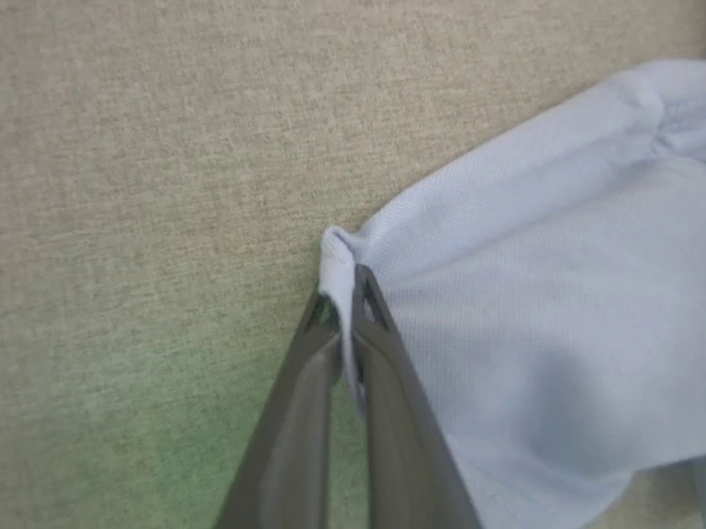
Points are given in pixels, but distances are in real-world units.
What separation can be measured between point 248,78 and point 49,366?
0.340 feet

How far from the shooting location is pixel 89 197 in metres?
0.10

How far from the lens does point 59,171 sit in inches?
3.82

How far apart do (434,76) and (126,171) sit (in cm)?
10.2

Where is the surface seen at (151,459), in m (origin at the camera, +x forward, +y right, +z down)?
(0.099, -0.058, 0.056)

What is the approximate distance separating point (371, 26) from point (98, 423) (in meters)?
0.15

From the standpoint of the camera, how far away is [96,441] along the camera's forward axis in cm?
9.8

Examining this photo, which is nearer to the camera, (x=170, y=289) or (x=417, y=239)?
(x=170, y=289)

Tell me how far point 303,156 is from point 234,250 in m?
0.04

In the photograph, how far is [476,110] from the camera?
0.12 m

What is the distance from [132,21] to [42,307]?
89 mm

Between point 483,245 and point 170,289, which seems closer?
point 170,289

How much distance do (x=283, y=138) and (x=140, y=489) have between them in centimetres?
11.1

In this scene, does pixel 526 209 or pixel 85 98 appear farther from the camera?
pixel 526 209

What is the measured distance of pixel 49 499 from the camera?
9.4 cm

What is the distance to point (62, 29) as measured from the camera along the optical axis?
9.7cm

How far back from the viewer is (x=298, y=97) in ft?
0.36

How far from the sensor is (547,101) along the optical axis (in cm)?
12.3

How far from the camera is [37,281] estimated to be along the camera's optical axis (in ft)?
0.32

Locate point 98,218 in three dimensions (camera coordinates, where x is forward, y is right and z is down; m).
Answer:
(0.100, -0.074, -0.013)

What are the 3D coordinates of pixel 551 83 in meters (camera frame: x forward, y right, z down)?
(0.124, 0.069, -0.063)
